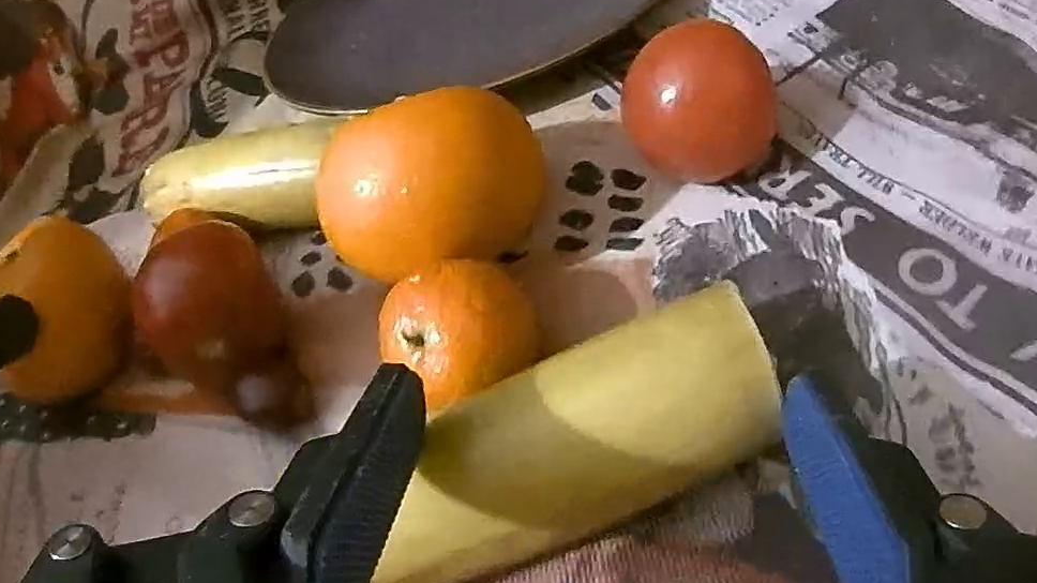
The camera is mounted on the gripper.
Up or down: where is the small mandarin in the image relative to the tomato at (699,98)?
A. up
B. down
B.
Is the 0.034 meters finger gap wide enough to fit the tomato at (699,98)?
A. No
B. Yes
A.
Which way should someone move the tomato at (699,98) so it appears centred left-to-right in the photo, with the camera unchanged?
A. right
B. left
B.
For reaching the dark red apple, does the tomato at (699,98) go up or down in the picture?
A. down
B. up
A.
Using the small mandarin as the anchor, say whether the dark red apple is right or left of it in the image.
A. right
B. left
B.
